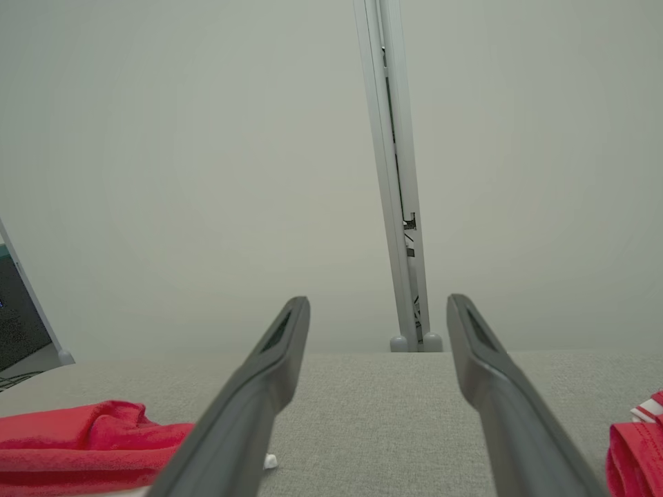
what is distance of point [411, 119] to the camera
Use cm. 59.7 cm
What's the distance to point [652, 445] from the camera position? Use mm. 168 mm
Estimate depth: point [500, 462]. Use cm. 5.9 cm
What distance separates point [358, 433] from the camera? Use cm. 28.8 cm
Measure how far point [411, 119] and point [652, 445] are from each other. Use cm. 55.1 cm
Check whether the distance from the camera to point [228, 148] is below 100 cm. yes
